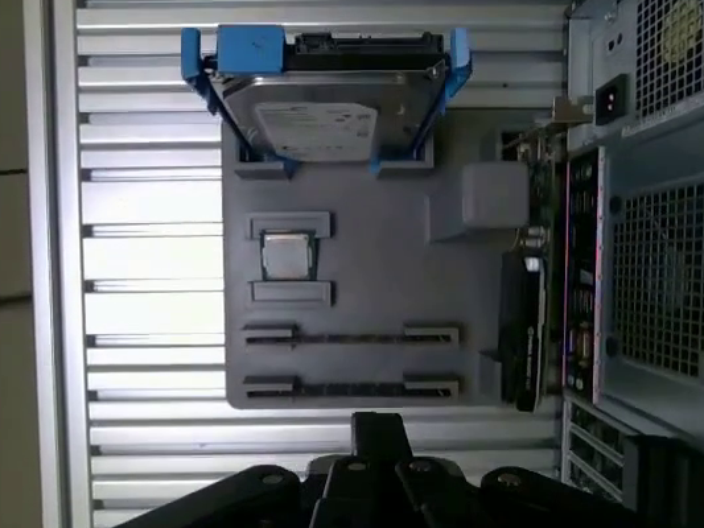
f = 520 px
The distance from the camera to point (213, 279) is 37 centimetres.
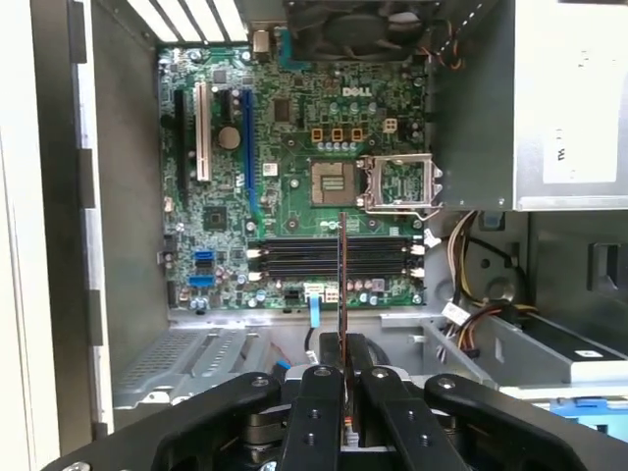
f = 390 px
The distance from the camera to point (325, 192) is 36 centimetres.
